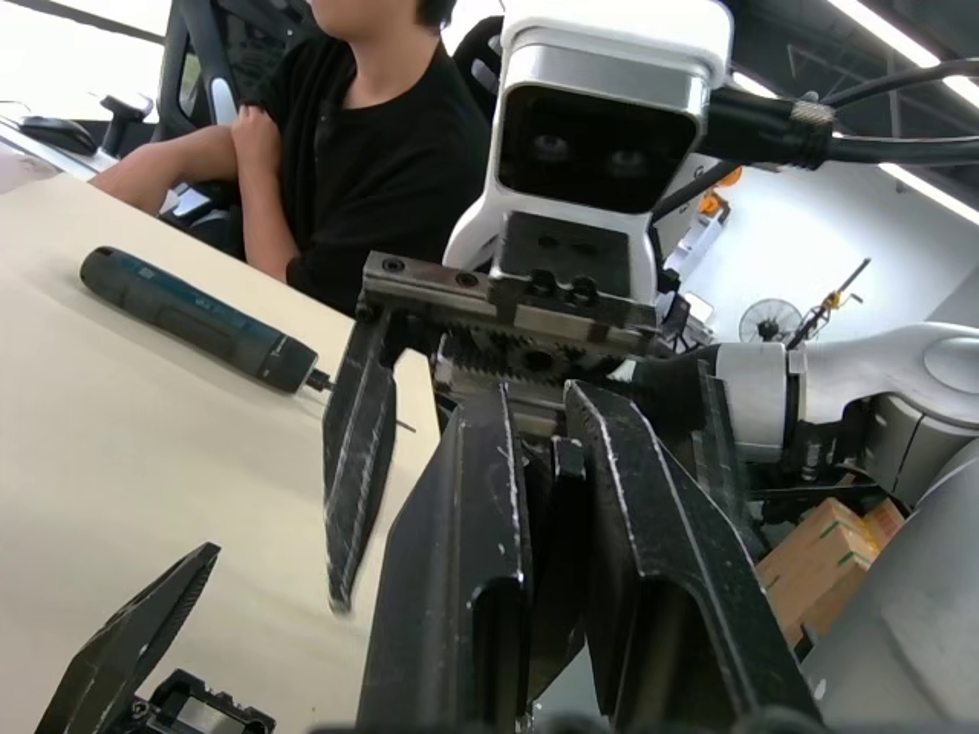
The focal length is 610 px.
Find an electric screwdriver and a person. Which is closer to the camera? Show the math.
Electric screwdriver: at (198, 323), depth ≈ 44.2 cm
Person: at (367, 138), depth ≈ 86.4 cm
Compare the depths: 44.2 < 86.4
Answer: electric screwdriver
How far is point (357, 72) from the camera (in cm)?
89.0
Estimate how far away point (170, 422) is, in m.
0.368
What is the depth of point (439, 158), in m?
0.842
